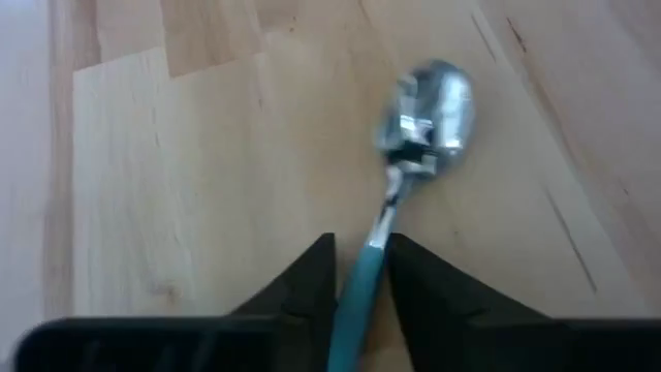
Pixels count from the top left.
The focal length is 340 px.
Operator: Please tell me the depth of the bowl near (429,109) as seen from the camera. Tell me briefly.
Robot: About 86 mm from the camera.
Operator: Please tell me the depth of the spot at pixel (377,345) as seen from the camera. Tell me briefly.
Robot: 80 mm from the camera.
Operator: What distance is the spot at pixel (521,92) from the camera at? Tell me briefly.
Robot: The spot at pixel (521,92) sits about 94 mm away.
Operator: What distance is the spot at pixel (493,186) from the camera at? Tell me briefly.
Robot: Roughly 85 mm.
Operator: what is distance between the spot at pixel (521,92) and the bowl near (429,109)
Tell me briefly.
Robot: ~30 mm
